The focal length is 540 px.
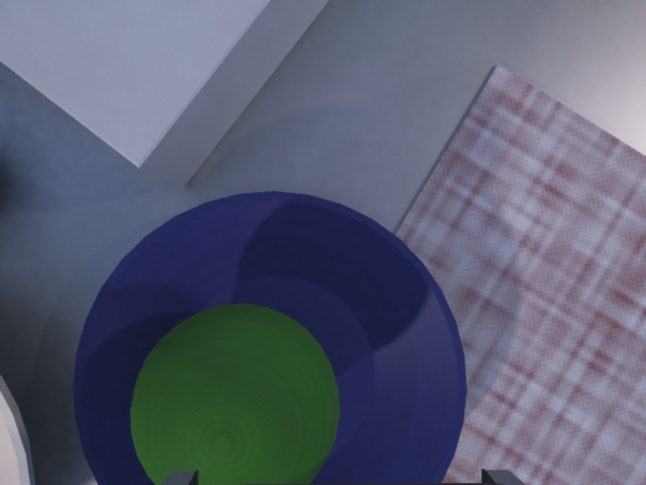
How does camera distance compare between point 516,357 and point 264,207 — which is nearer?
point 264,207

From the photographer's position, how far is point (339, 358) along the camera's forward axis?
0.705ft

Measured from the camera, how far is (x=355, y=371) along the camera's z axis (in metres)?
0.215

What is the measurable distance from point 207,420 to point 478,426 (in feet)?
0.406

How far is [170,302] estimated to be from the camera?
20.7cm

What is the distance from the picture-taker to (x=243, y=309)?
171mm

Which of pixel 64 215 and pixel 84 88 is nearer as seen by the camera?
pixel 84 88

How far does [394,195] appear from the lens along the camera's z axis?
0.221m

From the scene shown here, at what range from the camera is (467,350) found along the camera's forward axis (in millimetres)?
220

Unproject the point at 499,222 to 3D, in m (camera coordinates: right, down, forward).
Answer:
(0.072, -0.008, 0.221)

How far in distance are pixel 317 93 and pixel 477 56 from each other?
6.8 centimetres

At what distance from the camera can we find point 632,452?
22.2 centimetres

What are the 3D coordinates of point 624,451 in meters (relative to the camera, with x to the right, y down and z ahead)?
(0.124, 0.085, 0.222)

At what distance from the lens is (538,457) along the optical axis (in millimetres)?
221

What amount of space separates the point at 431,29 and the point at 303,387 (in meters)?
0.153

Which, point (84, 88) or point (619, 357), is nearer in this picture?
point (84, 88)

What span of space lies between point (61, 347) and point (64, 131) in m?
0.086
